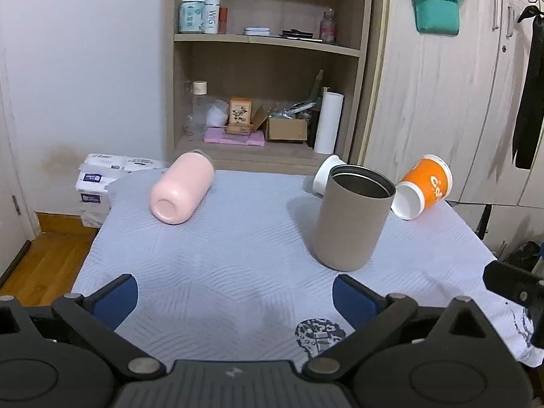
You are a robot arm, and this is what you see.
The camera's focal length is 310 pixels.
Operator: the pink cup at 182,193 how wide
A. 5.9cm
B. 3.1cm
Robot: A
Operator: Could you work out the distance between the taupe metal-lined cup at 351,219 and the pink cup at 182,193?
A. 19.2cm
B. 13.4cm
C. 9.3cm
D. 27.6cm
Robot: A
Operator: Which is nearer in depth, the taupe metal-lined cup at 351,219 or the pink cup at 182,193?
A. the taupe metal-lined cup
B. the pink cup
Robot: A
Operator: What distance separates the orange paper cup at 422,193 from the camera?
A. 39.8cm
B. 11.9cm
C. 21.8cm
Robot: A
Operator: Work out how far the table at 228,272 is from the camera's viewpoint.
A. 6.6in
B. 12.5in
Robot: B
